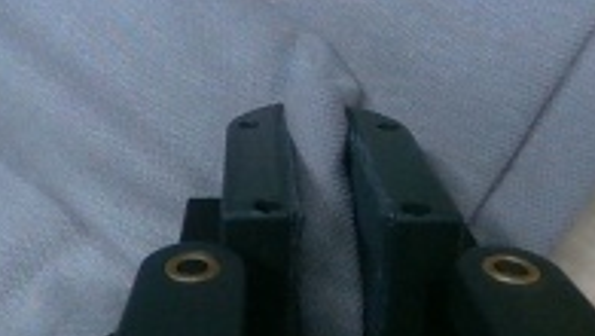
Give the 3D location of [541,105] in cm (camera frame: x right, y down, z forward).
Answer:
(3.6, -0.9, 10.0)

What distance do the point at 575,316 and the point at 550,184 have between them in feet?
0.12

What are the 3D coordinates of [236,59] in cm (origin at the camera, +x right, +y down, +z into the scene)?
(-1.0, -1.7, 10.5)

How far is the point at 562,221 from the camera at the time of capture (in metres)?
0.10

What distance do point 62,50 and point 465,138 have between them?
2.66 inches

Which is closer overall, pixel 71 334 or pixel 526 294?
pixel 526 294

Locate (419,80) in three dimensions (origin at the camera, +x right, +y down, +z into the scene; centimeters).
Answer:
(1.9, -1.4, 10.4)

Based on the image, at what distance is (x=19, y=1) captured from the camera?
0.389ft

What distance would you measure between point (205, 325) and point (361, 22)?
67mm

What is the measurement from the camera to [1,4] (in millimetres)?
119

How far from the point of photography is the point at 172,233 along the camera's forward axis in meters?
0.09

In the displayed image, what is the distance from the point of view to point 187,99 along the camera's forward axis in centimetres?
10.1

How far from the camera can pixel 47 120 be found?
10.4cm

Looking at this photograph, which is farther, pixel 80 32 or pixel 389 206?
pixel 80 32

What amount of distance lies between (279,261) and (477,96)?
4.5 centimetres

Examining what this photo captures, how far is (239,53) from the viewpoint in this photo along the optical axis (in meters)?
0.10

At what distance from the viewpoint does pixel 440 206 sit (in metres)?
0.08

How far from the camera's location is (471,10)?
109 millimetres

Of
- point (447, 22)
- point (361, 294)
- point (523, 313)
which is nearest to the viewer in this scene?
point (523, 313)

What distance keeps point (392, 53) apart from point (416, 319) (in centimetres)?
4.7

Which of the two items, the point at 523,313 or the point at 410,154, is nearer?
the point at 523,313

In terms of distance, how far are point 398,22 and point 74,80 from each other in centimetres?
5.4

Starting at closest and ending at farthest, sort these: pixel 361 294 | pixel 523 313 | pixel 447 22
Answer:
pixel 523 313 < pixel 361 294 < pixel 447 22
